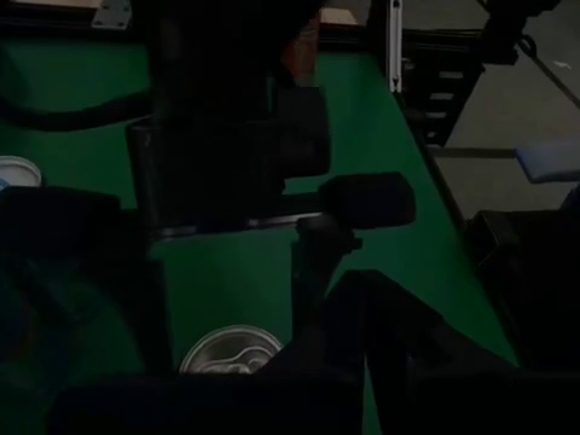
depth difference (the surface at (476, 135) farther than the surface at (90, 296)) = 1614 mm.
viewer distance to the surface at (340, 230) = 190 mm.
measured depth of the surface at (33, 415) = 284 mm.
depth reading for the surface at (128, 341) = 321 mm.
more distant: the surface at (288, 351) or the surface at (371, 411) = The surface at (371, 411).
